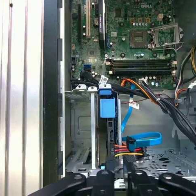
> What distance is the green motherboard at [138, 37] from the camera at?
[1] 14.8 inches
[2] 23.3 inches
1
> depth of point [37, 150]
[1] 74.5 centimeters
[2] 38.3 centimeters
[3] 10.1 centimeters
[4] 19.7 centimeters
2
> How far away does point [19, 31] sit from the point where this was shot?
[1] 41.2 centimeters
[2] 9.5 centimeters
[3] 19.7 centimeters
1
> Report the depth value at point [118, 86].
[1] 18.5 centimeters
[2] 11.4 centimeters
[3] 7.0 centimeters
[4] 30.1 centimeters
4
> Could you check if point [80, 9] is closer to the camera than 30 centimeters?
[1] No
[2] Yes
1
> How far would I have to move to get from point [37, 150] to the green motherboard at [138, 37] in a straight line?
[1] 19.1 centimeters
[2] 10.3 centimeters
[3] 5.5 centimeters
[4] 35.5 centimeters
4
